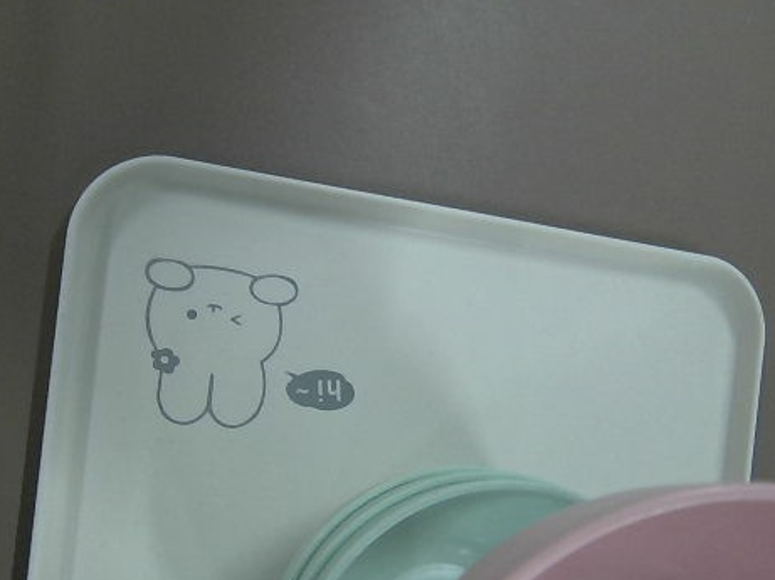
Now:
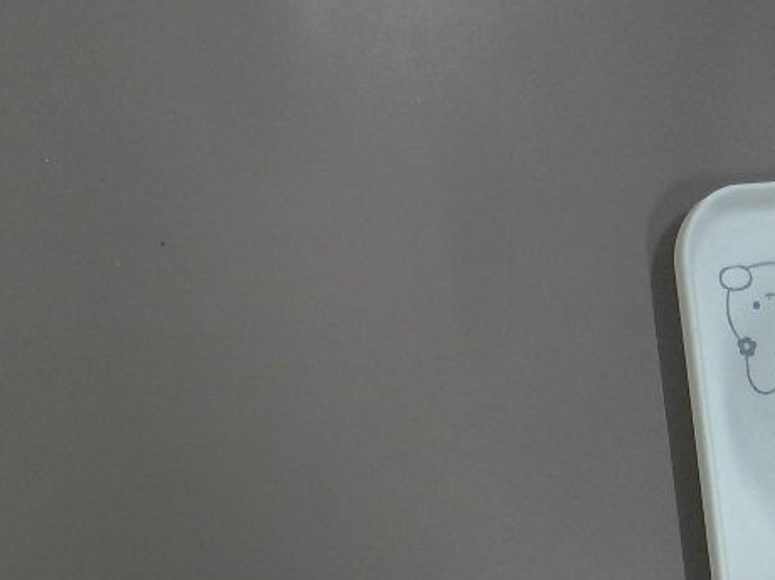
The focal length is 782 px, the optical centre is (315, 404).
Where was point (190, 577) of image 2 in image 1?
out of view
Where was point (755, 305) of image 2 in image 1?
[190, 313]
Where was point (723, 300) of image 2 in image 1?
[145, 296]
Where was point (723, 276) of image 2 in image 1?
[152, 268]
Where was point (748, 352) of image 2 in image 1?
[166, 367]
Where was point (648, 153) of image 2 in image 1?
[81, 95]
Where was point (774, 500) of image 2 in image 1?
[158, 556]
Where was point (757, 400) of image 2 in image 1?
[163, 429]
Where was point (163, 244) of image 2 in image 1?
out of view
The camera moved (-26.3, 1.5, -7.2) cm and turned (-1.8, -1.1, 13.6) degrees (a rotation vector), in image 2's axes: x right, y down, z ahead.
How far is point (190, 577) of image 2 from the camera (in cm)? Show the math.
Match in image 1: out of view, so can't triangulate
Depth: about 31.3 cm
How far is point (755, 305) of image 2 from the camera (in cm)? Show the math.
Match in image 1: (190, 313)
Lens distortion: small
Without the rotation = (190, 313) rotated by (1.8, 1.1, -13.6) degrees = (184, 319)
Parallax in x = 184 - 755 = -571 px
Pixels from centre = 184 - 315 = -131 px
Depth = (focal length * move right - pixels from centre * move ahead) / parallax = (782 * (-26.3) - (-131) * (-7.2)) / (-571) = (-20566.6 - 943.2) / (-571) = -21509.8 / (-571) = 37.7 cm
